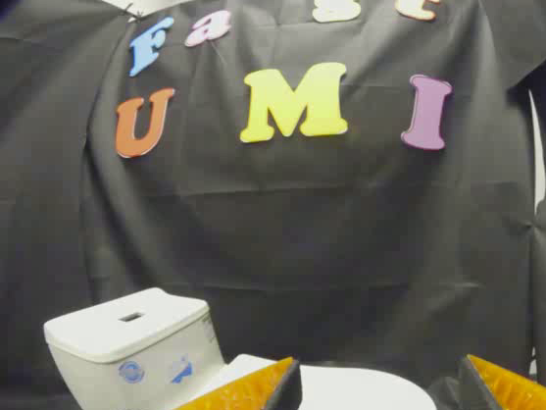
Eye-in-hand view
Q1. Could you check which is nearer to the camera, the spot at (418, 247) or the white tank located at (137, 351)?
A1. the white tank located at (137, 351)

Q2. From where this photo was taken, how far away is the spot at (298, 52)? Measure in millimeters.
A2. 1141 mm

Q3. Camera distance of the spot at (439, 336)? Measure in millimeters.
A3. 950 mm

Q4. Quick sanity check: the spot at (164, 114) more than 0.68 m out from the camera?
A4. yes

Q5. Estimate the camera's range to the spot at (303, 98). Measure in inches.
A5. 44.1 in

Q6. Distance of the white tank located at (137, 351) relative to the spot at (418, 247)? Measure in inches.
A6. 37.4 in

